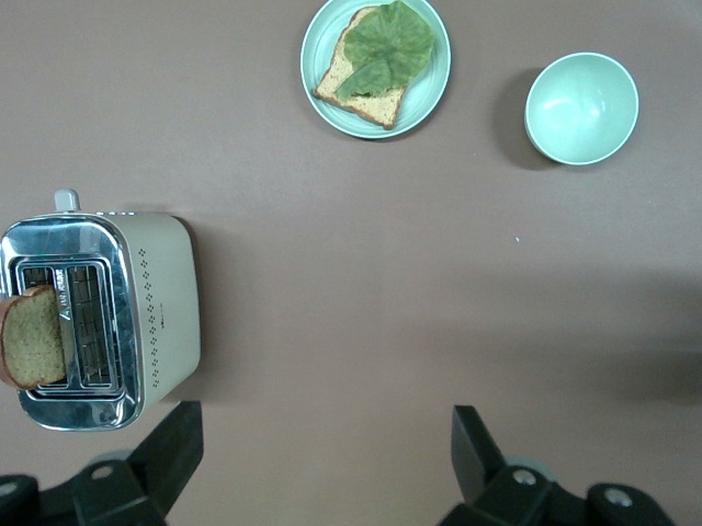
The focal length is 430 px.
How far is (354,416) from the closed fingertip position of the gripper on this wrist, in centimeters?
51.3

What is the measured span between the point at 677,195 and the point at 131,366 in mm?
736

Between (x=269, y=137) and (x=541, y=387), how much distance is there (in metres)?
0.54

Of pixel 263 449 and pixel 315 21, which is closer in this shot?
pixel 315 21

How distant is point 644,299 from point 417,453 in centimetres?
39.8

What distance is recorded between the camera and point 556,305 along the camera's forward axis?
60.6 centimetres

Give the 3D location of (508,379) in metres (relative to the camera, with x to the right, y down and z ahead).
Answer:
(0.227, 0.165, 0.625)

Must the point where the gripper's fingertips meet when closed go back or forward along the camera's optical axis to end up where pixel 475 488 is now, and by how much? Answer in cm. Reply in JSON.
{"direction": "back", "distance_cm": 4.4}

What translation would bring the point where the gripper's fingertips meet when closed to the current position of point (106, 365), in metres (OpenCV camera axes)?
(-0.281, 0.053, 0.332)

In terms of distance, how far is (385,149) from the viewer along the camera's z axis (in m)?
0.60

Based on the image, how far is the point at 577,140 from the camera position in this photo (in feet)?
1.85

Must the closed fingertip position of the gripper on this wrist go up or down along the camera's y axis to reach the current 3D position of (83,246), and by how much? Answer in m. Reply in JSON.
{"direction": "up", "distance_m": 0.086}

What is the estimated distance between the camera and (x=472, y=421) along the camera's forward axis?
13.5 cm

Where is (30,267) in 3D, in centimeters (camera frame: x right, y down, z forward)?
(-36.8, 0.0, 47.8)

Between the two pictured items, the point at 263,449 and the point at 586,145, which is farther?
the point at 263,449

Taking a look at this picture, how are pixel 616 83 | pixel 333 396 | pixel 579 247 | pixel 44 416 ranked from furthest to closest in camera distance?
pixel 333 396, pixel 579 247, pixel 616 83, pixel 44 416

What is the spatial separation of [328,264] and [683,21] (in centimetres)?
56.8

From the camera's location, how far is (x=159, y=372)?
52.5 centimetres

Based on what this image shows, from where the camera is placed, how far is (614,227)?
58.8 cm

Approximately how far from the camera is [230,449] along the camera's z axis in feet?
2.20

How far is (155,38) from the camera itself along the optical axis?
1.981ft

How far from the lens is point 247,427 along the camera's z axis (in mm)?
665

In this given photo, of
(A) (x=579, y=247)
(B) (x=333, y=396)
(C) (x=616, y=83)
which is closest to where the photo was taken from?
(C) (x=616, y=83)

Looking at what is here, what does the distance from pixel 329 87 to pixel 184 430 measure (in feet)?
1.74

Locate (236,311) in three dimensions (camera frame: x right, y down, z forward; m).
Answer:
(-0.179, 0.067, 0.644)

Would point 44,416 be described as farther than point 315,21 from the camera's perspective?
No

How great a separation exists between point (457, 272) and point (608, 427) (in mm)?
322
